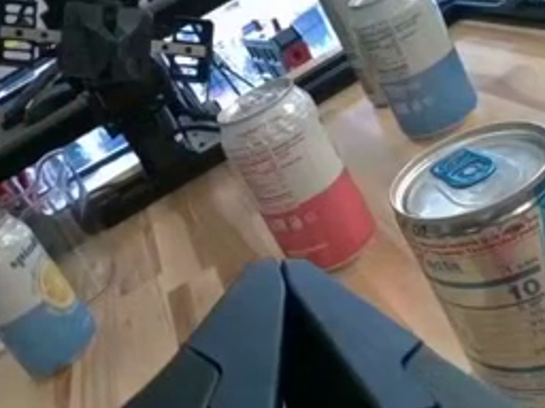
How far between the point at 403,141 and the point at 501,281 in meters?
0.389

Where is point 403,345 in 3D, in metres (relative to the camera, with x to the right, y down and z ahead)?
(0.014, 0.015, 0.076)

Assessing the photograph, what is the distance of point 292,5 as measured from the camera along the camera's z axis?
2.716 metres

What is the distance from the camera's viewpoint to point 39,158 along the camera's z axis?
123.3cm

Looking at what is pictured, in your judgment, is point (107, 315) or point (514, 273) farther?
point (107, 315)

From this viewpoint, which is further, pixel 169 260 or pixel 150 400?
pixel 169 260

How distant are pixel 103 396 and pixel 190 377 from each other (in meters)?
0.432

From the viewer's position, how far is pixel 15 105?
4.518 ft

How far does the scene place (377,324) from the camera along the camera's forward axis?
0.082 meters

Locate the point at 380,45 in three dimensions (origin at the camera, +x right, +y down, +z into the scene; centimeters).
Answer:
(8.1, -12.1, 52.7)

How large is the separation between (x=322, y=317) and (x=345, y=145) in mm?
559

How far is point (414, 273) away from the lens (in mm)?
424

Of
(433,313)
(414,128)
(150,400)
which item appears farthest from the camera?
(414,128)

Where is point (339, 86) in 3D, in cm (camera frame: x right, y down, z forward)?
(7.4, -13.3, 77.8)

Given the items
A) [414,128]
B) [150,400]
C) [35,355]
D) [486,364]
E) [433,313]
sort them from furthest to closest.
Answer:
[414,128], [35,355], [433,313], [486,364], [150,400]

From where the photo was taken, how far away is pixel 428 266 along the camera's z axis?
21.8 centimetres

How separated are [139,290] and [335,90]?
1.084 ft

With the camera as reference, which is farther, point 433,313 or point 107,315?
point 107,315

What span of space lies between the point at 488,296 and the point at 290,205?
0.773 ft

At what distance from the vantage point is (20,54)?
0.555m

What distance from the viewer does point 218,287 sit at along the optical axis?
1.726 feet

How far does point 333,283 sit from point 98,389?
42.3 centimetres

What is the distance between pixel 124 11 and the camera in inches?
21.50
